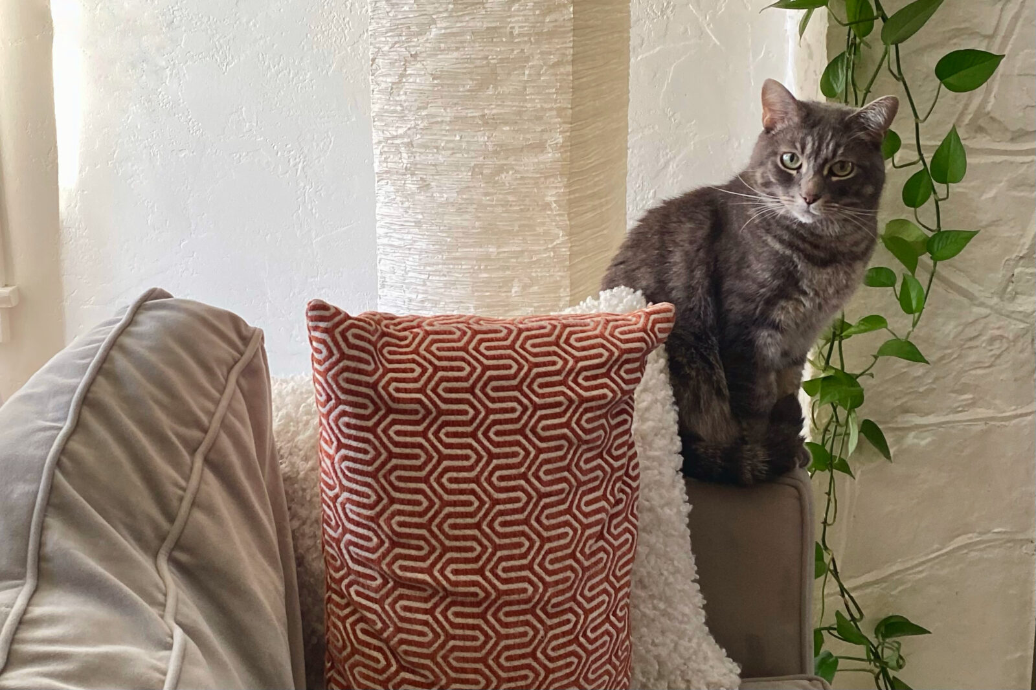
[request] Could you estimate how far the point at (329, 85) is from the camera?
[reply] It's 190.2 centimetres away.
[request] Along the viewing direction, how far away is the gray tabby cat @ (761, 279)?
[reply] It's 140.9 centimetres away.
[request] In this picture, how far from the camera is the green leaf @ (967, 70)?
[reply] Approximately 157.0 centimetres.
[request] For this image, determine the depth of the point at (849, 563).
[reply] 189.0 centimetres, roughly.
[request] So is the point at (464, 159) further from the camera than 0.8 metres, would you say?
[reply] yes
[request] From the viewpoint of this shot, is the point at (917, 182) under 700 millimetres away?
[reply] no
